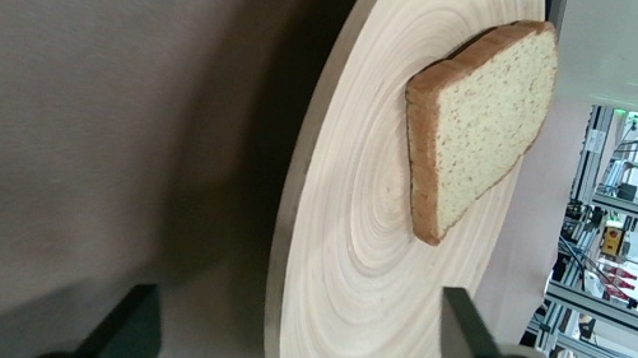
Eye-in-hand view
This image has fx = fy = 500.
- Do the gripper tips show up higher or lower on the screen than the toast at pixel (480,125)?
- Lower.
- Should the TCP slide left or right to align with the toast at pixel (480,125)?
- Right.
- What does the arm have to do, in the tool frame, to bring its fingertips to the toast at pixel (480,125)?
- Right by 9.6 centimetres / up by 5.4 centimetres / forward by 12.4 centimetres.
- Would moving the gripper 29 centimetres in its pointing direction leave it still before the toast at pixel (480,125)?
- Nope.
